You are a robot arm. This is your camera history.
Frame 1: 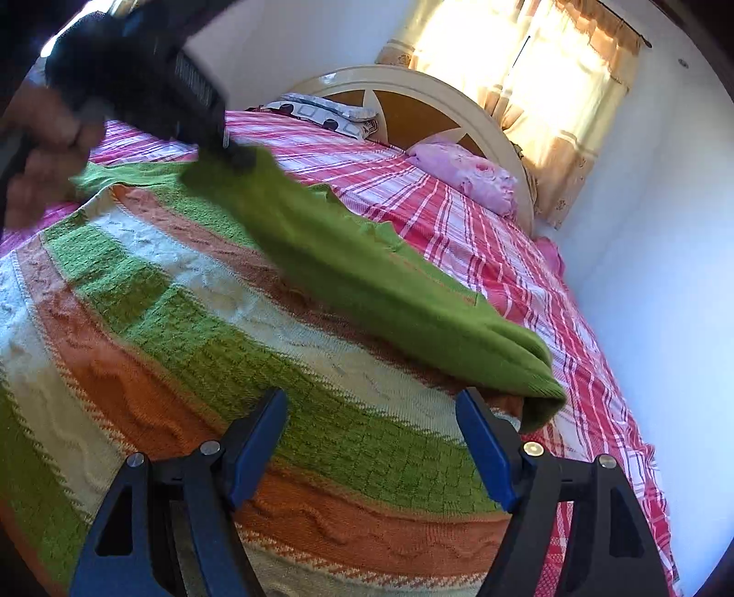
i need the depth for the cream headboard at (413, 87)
126.4 centimeters or so.

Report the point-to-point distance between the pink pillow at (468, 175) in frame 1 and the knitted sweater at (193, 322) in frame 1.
About 131.1 centimeters apart.

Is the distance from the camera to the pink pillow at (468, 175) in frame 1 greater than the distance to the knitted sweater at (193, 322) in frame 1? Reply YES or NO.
YES.

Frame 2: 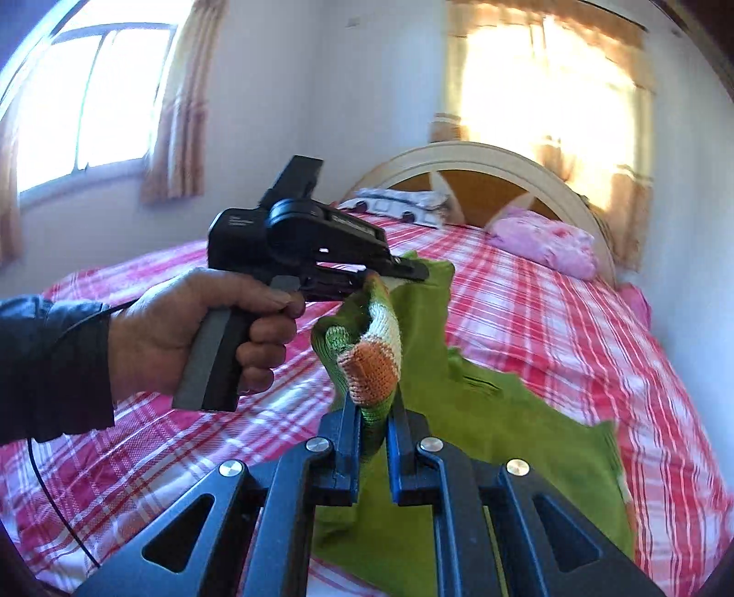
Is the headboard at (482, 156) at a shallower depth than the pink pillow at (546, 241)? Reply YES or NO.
NO.

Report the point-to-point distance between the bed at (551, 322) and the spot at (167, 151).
184.7 centimeters or so.

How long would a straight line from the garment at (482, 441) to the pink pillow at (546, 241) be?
They're about 119.6 centimeters apart.

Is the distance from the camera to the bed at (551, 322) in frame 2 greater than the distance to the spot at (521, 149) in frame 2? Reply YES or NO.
NO.

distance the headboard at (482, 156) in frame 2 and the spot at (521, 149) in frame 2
Somewhere around 26.3 centimeters.

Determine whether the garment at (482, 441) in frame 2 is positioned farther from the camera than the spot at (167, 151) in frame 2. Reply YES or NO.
NO.

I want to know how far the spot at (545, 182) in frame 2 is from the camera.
It's 127.0 centimeters away.

